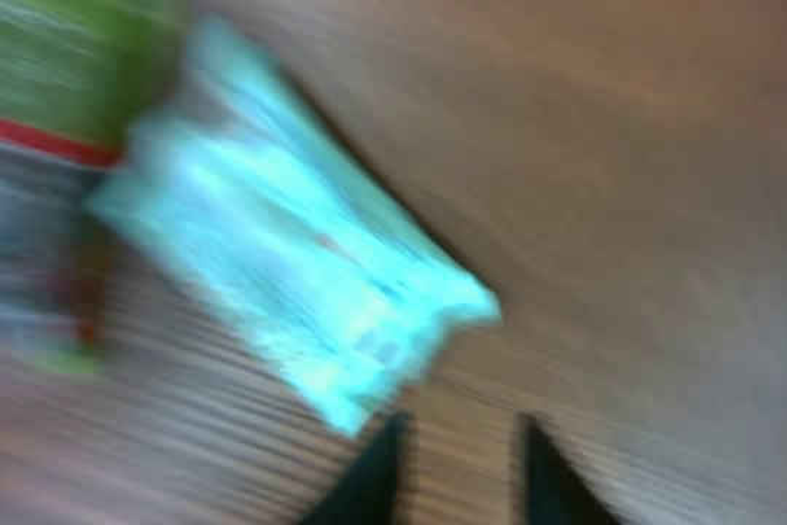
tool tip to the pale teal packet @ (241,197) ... 5.2 inches
